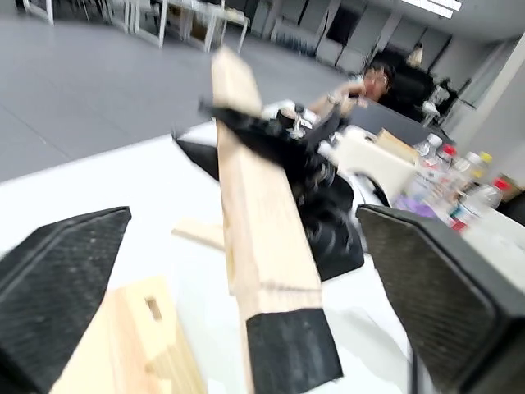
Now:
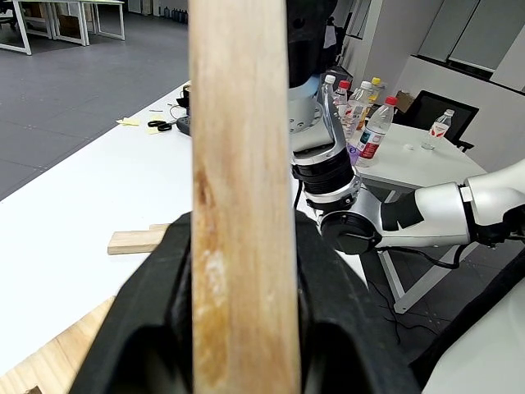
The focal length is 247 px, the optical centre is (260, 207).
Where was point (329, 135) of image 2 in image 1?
moved
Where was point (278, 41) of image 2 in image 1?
moved
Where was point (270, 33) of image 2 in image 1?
moved
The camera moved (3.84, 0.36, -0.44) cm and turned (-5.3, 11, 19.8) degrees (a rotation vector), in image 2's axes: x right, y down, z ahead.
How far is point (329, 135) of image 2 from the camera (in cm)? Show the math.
Same point in image 1: it moved, so can't triangulate
Depth by eye ≈ 26.5 cm
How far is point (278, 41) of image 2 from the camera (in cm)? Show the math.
Same point in image 1: it moved, so can't triangulate
Depth by eye ≈ 6.2 cm
